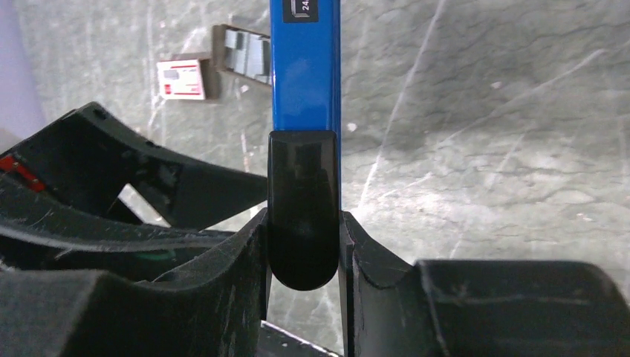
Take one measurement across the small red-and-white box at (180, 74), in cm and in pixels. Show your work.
True size ≈ 3.6 cm
Opposite edges: (179, 60), (183, 99)
Apparent size = √((183 - 179)² + (99 - 60)²) = 39 px
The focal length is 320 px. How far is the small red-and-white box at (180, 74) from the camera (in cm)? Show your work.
Distance from the camera = focal length · true size / apparent size = 320 · 3.6 / 39 = 29.5 cm
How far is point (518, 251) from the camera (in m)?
0.201
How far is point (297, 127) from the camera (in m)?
0.123
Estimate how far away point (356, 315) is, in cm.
8.6
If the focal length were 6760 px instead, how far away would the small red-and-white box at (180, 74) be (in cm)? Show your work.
Distance from the camera = focal length · true size / apparent size = 6760 · 3.6 / 39 = 624.0 cm
